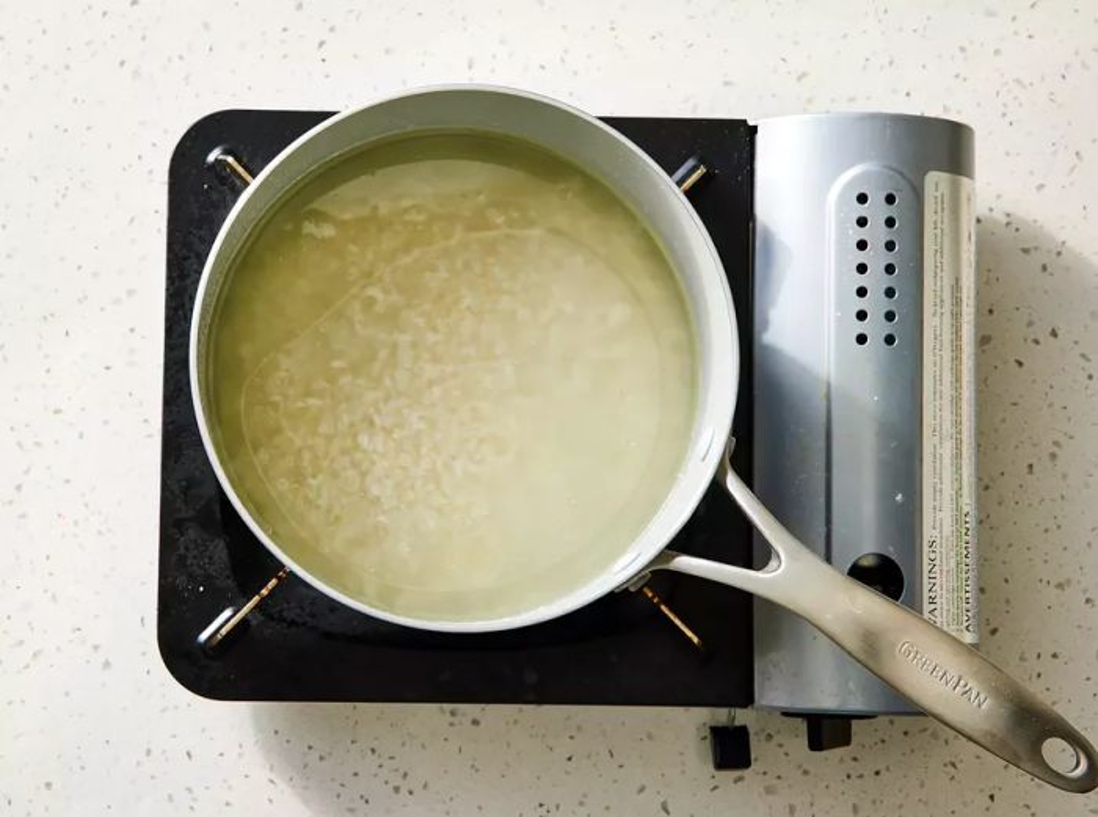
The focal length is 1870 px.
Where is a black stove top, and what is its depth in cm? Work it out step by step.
Pixel: (407, 656)
Edge pixels: (167, 449), (745, 595)
Size in pixels = √((745 - 167)² + (595 - 449)²) = 596 px
Actual size ≈ 24.5 cm
Depth = focal length · actual size / size in pixels = 1870 · 24.5 / 596 = 76.9 cm
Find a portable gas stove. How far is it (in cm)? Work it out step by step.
Pixel: (672, 612)
Edge pixels: (157, 618), (916, 336)
Size in pixels = √((916 - 157)² + (618 - 336)²) = 810 px
Actual size ≈ 33.2 cm
Depth = focal length · actual size / size in pixels = 1870 · 33.2 / 810 = 76.6 cm
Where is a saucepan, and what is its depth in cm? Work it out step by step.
Pixel: (717, 375)
Edge pixels: (303, 137), (1087, 789)
Size in pixels = √((1087 - 303)² + (789 - 137)²) = 1020 px
Actual size ≈ 39.2 cm
Depth = focal length · actual size / size in pixels = 1870 · 39.2 / 1020 = 71.9 cm
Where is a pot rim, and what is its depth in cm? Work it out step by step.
Pixel: (701, 432)
Edge pixels: (203, 272), (711, 479)
Size in pixels = √((711 - 203)² + (479 - 272)²) = 549 px
Actual size ≈ 21.1 cm
Depth = focal length · actual size / size in pixels = 1870 · 21.1 / 549 = 71.9 cm
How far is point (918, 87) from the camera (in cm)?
85.3
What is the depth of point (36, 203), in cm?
84.3
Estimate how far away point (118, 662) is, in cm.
82.9
